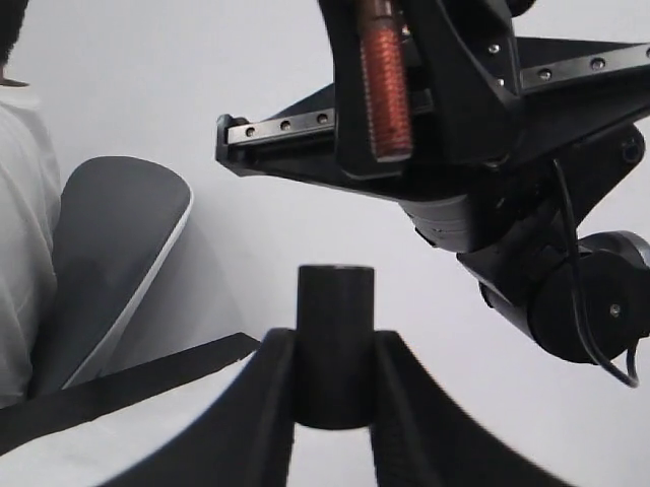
What's the range from the camera to the spot at <608, 89>?
Answer:
0.156 meters.
Give me the depth of the spot at <131, 293>.
Answer:
0.752 meters.
Need the camera-distance difference: the spot at <201, 389> minus the spot at <521, 314>.
Answer:
0.421 meters.
The spot at <115, 316> closer than the spot at <135, 315>? Answer yes or no.
Answer:
Yes.
